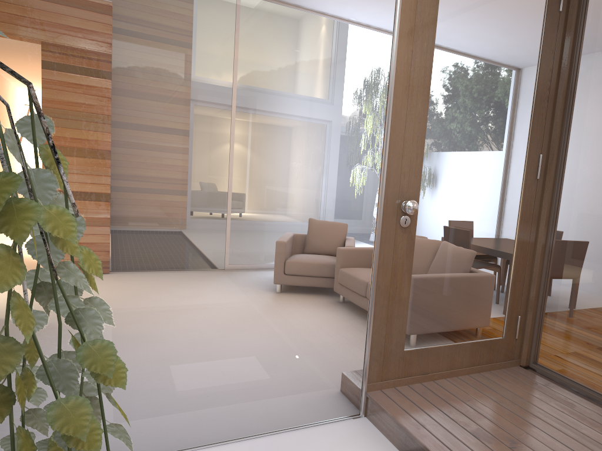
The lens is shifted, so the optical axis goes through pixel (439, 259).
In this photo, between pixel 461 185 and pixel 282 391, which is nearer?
pixel 282 391

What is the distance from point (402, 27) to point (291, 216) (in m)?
1.02

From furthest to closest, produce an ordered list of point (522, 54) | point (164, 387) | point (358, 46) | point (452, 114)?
1. point (522, 54)
2. point (452, 114)
3. point (358, 46)
4. point (164, 387)

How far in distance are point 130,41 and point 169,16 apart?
0.55ft

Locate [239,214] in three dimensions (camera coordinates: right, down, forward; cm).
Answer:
(-85, -19, 208)

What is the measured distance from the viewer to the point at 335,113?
2.23 m

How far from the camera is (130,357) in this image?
6.40 feet

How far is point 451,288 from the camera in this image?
9.10 feet

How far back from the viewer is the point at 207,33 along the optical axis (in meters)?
1.90

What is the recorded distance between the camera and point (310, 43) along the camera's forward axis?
2.12 metres

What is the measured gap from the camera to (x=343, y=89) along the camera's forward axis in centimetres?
223

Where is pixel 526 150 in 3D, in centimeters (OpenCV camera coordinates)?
(49, -64, 290)

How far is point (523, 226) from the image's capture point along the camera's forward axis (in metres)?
2.98

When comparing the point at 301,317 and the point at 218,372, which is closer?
the point at 218,372

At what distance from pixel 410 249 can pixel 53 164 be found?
7.47ft

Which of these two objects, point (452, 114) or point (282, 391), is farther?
point (452, 114)

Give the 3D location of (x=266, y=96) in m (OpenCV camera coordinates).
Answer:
(-0.74, -0.68, 2.06)

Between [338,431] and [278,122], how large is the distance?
148 cm

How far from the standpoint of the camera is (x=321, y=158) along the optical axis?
223cm

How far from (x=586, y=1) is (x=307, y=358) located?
8.11 feet

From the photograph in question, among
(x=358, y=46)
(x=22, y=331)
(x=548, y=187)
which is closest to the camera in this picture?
(x=22, y=331)

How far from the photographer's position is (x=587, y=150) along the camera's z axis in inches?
111

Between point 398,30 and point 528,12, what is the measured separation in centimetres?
84
